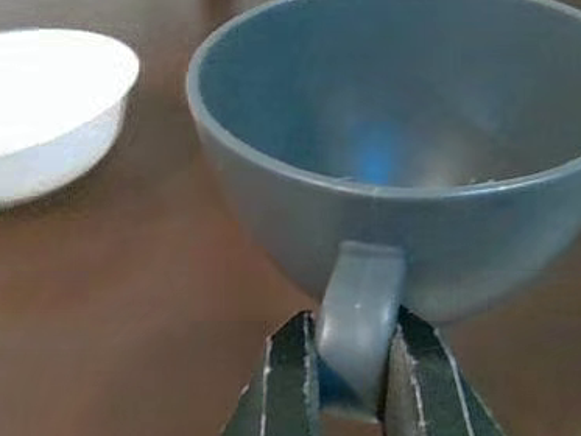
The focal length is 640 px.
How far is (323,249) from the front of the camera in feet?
0.365

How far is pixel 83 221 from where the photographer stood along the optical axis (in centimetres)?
30.6

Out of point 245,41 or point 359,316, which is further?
point 245,41

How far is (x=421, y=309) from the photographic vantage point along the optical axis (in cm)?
11.6

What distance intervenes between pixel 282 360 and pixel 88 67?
13.44 inches

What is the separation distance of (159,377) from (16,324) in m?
0.069

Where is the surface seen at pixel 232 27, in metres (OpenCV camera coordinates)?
(-0.014, -0.046, 0.153)

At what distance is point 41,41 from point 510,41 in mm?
320

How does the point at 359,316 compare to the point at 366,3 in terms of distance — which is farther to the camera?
the point at 366,3

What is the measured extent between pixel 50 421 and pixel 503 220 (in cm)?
17.5

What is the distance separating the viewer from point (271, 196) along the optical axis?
111 millimetres

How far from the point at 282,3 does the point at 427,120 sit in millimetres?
52

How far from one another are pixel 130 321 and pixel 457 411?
194mm

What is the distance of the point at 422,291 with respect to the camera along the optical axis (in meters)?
0.111

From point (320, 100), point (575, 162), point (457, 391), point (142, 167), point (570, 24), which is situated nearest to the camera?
point (457, 391)

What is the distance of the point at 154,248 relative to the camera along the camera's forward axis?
0.943 feet

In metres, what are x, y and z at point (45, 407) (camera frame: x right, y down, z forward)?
(-0.085, 0.066, 0.216)

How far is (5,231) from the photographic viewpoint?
0.986 feet

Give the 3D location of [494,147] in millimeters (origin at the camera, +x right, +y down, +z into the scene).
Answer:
(56, -19, 172)

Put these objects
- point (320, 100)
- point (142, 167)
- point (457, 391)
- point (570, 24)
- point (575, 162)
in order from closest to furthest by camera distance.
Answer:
point (457, 391) → point (575, 162) → point (570, 24) → point (320, 100) → point (142, 167)

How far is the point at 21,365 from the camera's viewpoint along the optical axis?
232mm

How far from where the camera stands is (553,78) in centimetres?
15.3
